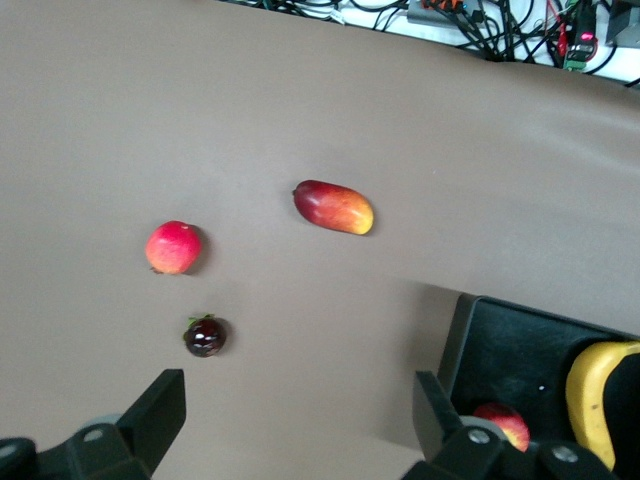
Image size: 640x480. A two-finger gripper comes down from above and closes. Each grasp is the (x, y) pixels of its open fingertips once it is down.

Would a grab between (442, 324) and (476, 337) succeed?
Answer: Yes

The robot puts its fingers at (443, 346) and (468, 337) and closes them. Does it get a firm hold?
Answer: Yes

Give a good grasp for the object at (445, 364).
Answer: [[445, 334], [469, 341]]

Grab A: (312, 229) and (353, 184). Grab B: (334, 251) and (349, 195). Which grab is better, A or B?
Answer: A

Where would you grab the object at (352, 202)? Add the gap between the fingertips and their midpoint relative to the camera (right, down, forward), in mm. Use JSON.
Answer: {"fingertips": [[327, 235], [338, 179]], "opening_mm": 85, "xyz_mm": [14, -54, 572]}

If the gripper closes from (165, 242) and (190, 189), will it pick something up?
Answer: No

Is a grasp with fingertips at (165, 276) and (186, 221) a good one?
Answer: Yes

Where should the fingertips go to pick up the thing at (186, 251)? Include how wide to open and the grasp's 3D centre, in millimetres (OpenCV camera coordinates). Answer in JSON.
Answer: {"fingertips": [[162, 275], [184, 220]], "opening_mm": 90, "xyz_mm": [-226, 6, 583]}

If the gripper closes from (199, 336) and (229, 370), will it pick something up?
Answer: No

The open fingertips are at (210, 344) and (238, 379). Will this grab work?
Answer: No

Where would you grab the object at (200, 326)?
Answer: [[195, 313], [221, 356]]

